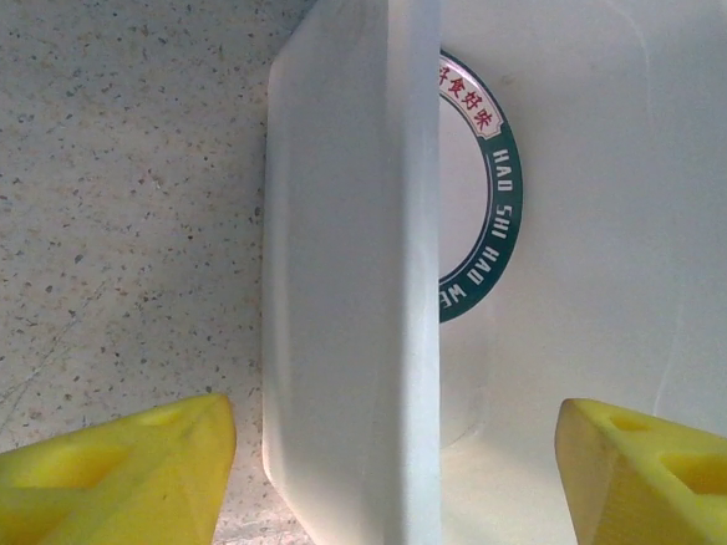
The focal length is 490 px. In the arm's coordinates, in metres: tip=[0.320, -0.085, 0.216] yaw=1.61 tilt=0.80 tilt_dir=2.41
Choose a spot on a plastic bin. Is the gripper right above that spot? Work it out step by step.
Plastic bin: at (609, 52)
Where the gripper would land: (174, 329)
Offset right in the picture ≈ 0.226 m
Offset up in the picture ≈ 0.170 m
Picture right, in the arm's axes = (cos(yaw), sin(yaw)) = (cos(1.61), sin(1.61)) = (-0.039, 0.999)
Picture up, in the arm's axes = (-sin(yaw), cos(yaw)) = (-0.999, -0.039)
Move = offset right * picture right + offset up * picture up = 0.226 * (-0.039, 0.999) + 0.170 * (-0.999, -0.039) = (-0.179, 0.219) m
Target = tip + move = (0.320, -0.085) + (-0.179, 0.219) = (0.141, 0.134) m
Distance to move = sqrt((-0.179)^2 + 0.219^2) = 0.283 m
Lined up (within 0.02 m)? 0.283 >= 0.02, so no
